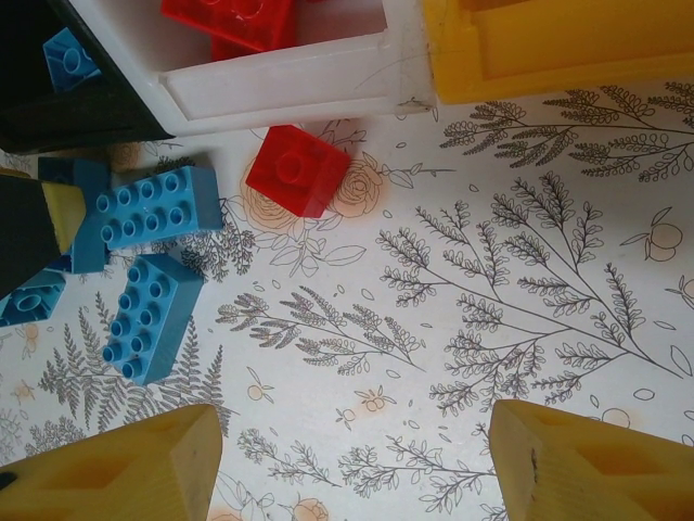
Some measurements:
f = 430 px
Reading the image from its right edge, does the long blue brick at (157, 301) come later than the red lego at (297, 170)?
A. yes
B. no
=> A
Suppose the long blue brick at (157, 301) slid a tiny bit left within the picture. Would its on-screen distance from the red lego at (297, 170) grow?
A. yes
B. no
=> A
